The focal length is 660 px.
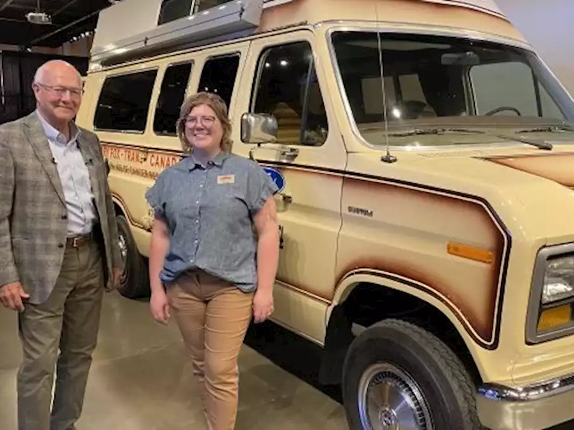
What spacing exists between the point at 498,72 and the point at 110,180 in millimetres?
3506

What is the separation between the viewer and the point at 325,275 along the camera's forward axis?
333 cm

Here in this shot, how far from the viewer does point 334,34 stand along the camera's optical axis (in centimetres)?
341

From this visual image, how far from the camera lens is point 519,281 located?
2.37 metres

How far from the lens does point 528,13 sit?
6.21 m

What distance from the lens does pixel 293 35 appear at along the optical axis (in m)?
3.59

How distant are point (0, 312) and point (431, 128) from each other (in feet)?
14.9

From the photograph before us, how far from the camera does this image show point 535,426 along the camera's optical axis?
2.50 meters

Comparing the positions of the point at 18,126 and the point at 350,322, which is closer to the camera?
the point at 18,126

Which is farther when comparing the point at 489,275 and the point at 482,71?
the point at 482,71

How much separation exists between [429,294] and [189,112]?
4.48 feet

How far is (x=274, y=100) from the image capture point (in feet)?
12.4

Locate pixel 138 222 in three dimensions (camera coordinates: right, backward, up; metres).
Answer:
(-1.22, -5.45, -0.06)

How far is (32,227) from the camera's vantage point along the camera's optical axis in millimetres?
2863

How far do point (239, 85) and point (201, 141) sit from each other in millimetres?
1074

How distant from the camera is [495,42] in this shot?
12.9 ft

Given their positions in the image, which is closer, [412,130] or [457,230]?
[457,230]

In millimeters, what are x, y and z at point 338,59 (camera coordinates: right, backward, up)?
(265, -3372, 802)

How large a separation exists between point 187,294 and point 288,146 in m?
0.99

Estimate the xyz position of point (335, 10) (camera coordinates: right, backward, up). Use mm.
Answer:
(257, -3446, 1079)

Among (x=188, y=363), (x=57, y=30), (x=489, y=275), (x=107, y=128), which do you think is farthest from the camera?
(x=57, y=30)

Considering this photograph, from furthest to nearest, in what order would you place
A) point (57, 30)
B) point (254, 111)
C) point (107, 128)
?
1. point (57, 30)
2. point (107, 128)
3. point (254, 111)

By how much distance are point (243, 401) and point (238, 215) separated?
1.55 m
